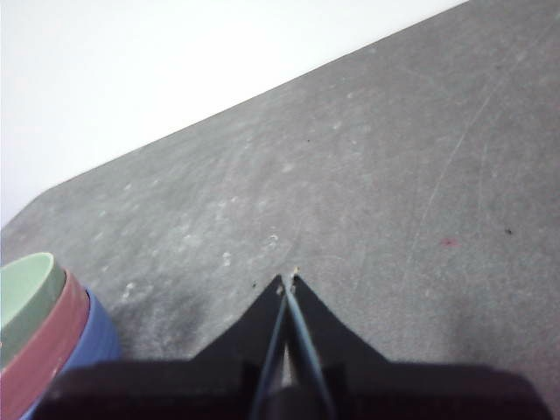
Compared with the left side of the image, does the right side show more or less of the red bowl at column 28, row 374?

Less.

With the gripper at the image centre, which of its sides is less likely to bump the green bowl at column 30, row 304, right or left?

Right.

